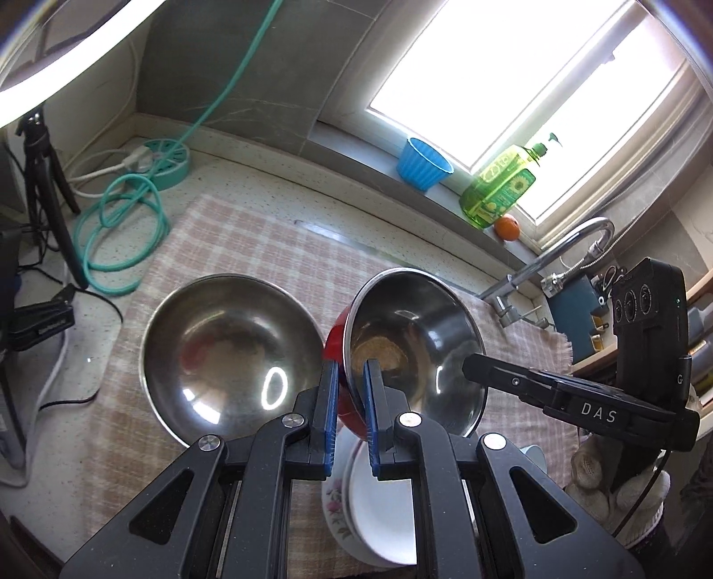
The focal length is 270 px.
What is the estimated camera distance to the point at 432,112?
0.480m

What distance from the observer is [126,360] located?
0.604ft

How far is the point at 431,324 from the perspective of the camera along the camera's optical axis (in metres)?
0.189

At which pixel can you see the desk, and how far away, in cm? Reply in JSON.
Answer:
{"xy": [250, 178], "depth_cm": 42.1}

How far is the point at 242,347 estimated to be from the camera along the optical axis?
21.3 cm

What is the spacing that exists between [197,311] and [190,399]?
6.9cm

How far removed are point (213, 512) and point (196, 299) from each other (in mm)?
173

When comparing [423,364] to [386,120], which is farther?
[386,120]

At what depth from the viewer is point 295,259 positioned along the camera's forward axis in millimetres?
339

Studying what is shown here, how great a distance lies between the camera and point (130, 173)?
0.263m

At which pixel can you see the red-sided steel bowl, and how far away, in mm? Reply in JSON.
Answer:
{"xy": [415, 339], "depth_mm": 190}

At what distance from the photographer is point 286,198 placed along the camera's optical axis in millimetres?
437

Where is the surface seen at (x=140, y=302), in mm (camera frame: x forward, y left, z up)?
(211, 207, -6)

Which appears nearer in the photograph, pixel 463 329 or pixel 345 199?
pixel 463 329

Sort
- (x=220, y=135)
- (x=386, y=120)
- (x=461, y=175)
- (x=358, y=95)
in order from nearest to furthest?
(x=220, y=135) → (x=358, y=95) → (x=386, y=120) → (x=461, y=175)

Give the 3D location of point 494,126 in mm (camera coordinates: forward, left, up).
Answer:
(477, -328, 390)

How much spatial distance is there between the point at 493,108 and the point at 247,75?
0.503m

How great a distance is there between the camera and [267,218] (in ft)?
1.154

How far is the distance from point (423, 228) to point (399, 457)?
0.535m
